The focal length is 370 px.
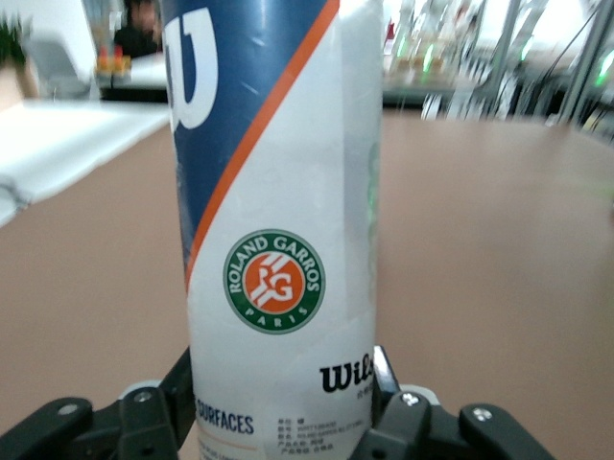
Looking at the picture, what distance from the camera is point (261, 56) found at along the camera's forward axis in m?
0.091

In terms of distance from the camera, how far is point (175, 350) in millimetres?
347

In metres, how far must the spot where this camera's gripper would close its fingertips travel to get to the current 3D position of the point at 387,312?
0.254

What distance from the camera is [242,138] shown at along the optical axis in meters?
0.096

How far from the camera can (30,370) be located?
32.3 centimetres

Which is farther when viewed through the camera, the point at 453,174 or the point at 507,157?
the point at 507,157

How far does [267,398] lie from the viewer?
10.8 cm

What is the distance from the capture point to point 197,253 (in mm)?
107

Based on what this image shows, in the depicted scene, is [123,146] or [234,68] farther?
[123,146]

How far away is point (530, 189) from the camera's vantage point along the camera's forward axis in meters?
0.685

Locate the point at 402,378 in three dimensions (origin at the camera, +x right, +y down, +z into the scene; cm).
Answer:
(8.2, 12.7, 32.8)

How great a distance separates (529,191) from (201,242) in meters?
0.721

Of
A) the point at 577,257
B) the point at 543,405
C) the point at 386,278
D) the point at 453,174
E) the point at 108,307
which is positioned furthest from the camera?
the point at 453,174

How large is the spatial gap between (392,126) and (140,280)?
82.7cm

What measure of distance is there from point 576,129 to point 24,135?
1.466 metres

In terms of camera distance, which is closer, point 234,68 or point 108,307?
point 234,68

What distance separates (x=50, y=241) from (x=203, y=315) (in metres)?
0.501

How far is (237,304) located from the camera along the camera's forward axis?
10.5 cm

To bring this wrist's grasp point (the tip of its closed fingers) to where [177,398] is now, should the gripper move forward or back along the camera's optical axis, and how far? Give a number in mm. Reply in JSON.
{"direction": "back", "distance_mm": 43}

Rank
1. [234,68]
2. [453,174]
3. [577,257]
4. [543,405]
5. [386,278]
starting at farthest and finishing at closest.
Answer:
[453,174], [577,257], [386,278], [543,405], [234,68]

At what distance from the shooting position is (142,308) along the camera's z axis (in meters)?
0.394

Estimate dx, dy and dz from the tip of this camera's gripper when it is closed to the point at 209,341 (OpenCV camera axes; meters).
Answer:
(-0.020, -0.030, -0.053)

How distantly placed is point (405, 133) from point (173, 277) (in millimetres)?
749

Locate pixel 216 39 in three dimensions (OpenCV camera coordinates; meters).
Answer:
(-0.023, -0.049, 0.092)

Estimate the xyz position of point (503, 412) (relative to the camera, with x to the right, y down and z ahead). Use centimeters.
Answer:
(5.5, 5.1, 10.5)

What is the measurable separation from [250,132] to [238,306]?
48 mm

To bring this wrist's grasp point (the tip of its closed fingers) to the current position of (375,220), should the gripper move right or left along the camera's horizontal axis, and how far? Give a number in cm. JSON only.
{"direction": "right", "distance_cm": 3.0}
